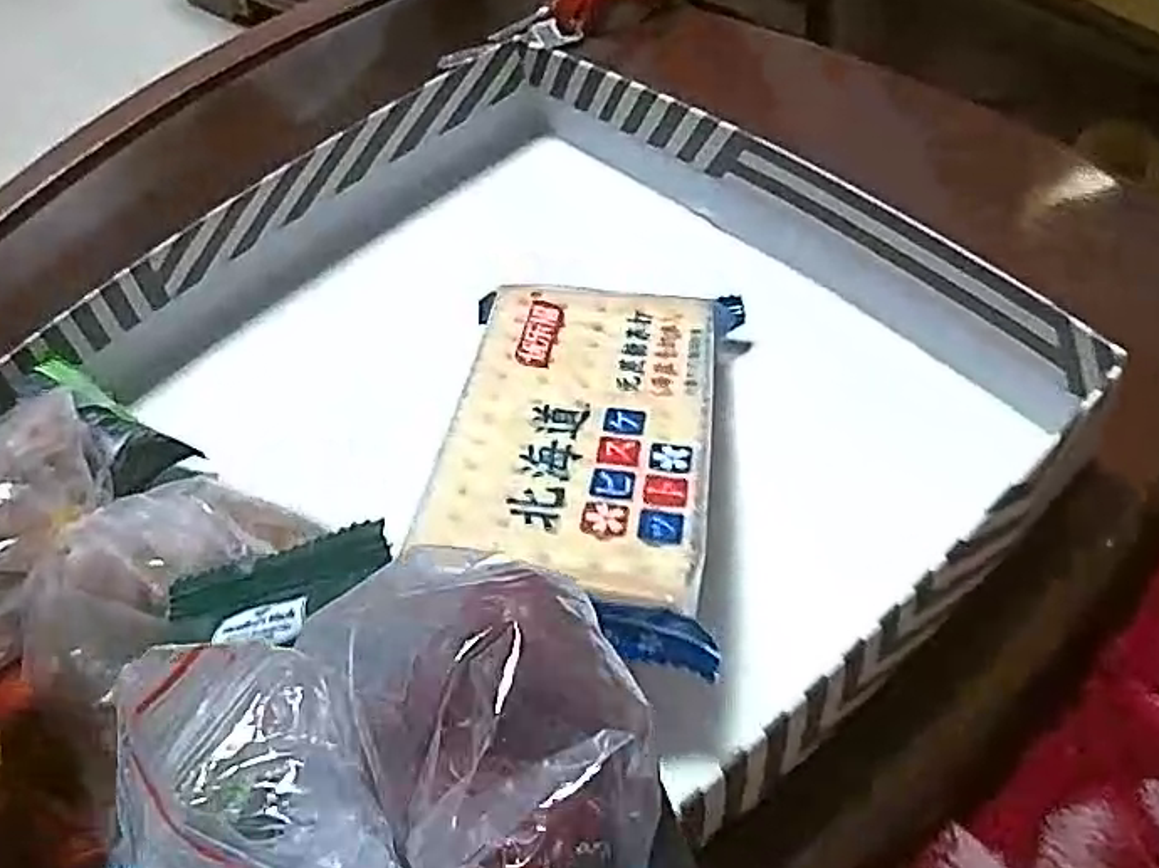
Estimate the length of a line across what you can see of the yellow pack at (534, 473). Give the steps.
Physical size ~ 5.6 cm
Edges: (437, 467), (709, 486)
Size in the image = sqrt((709 - 437)**2 + (486 - 467)**2) = 273 px
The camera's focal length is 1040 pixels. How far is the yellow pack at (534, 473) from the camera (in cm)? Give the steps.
Distance = focal length * physical size / size in the image = 1040 * 5.6 / 273 = 21.3 cm
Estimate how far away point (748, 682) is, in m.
0.21
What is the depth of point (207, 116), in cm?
40.6
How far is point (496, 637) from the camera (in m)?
0.12
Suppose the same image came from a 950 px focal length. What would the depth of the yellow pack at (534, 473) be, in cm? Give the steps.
Distance = focal length * physical size / size in the image = 950 * 5.6 / 273 = 19.5 cm
